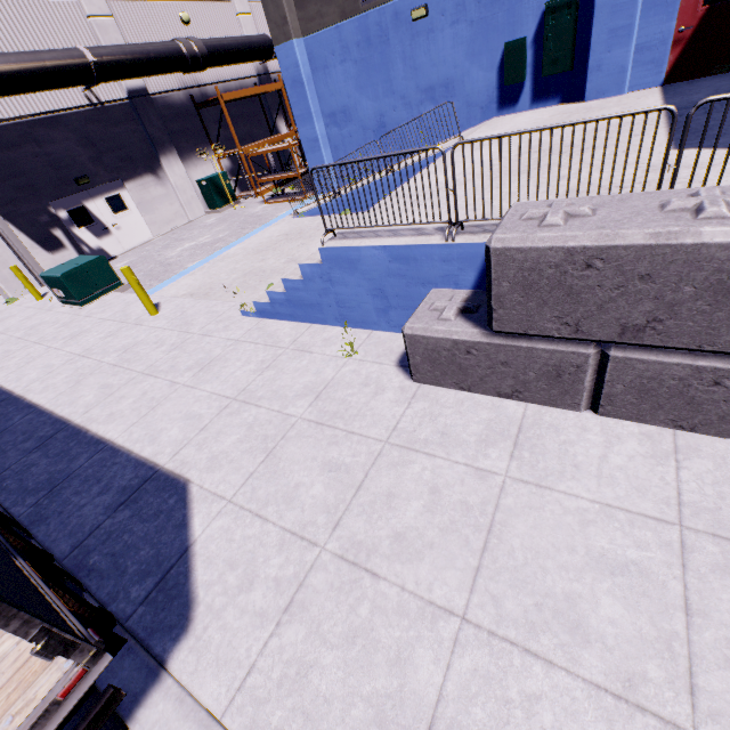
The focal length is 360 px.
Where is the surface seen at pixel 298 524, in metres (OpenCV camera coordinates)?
(-0.63, 1.51, 3.46)

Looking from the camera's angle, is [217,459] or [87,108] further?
[87,108]

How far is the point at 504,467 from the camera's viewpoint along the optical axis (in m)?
3.43

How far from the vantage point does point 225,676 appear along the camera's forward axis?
2625 millimetres

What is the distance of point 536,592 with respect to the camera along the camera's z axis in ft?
8.52

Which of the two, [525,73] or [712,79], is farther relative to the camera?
[525,73]

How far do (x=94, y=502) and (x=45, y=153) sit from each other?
15416 millimetres

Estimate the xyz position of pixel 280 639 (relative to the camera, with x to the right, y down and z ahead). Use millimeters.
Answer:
(-636, 2054, 2732)

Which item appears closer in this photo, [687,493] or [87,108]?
[687,493]

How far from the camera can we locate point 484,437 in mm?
3752

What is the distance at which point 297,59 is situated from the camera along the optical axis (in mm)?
12945

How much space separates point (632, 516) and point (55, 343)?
11194 mm

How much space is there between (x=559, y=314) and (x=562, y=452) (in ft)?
4.23

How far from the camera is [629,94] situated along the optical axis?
31.2 ft

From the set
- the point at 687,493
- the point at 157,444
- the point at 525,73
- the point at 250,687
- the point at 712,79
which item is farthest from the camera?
the point at 525,73

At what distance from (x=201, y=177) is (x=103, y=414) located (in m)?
16.8

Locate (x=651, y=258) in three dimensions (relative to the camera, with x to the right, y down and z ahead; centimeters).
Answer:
(206, -76, 262)

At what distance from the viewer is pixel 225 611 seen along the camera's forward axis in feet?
9.77

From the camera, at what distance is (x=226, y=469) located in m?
4.22

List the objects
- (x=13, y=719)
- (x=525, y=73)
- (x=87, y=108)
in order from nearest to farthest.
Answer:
(x=13, y=719) < (x=525, y=73) < (x=87, y=108)

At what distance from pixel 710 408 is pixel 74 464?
713 cm

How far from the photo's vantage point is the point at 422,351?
4.27 meters

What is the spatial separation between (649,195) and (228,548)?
4.82 metres
